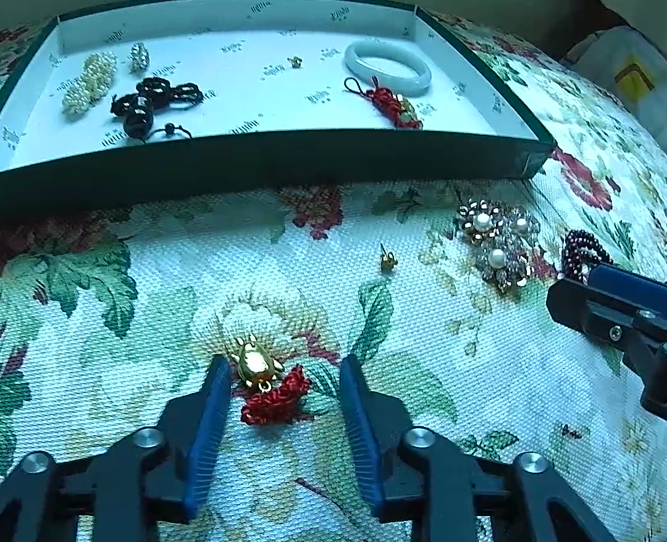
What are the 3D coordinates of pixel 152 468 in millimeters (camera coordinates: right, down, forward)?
(-36, 41, 64)

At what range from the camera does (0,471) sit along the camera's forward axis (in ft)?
0.27

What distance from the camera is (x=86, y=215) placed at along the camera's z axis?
0.15 meters

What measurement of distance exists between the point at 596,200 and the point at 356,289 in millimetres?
232

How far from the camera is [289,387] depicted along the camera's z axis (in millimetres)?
119

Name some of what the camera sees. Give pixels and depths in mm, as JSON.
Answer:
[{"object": "floral tablecloth", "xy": [39, 275], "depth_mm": 127}]

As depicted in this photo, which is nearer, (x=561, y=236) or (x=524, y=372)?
(x=524, y=372)

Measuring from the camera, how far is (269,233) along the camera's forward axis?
163 mm

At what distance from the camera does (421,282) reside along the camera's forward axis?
16.7cm

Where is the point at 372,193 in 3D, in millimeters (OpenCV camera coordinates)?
(20, -39, 190)

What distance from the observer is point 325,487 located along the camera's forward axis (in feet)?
0.37

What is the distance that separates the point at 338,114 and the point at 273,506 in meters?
0.21

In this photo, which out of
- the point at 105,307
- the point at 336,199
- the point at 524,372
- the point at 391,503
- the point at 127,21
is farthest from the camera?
the point at 127,21

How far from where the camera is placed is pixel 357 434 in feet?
0.29

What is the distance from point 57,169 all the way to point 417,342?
0.535 ft

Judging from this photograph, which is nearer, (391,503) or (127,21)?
(391,503)

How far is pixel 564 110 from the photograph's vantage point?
0.33m

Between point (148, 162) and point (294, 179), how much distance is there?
0.224ft
